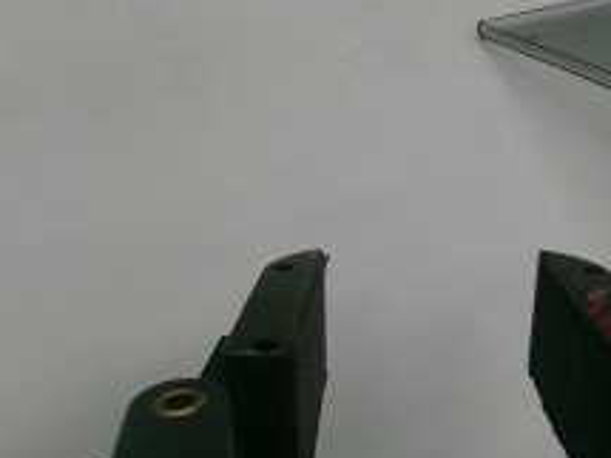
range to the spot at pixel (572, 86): 23cm
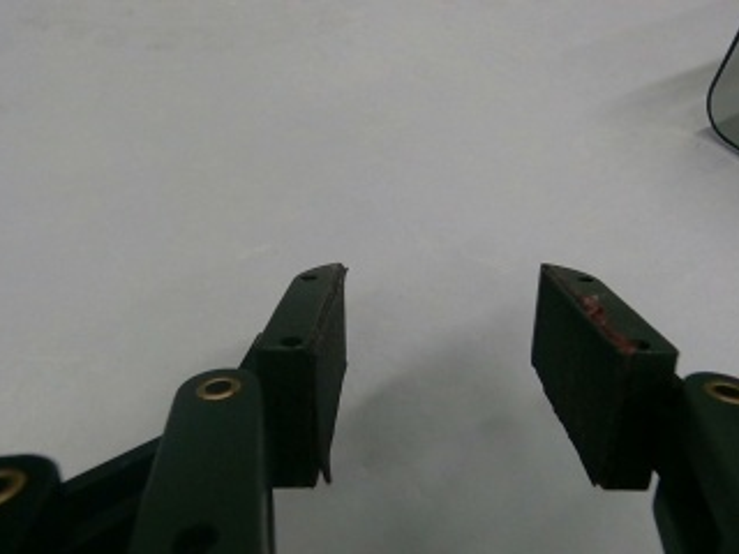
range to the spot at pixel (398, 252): 15cm
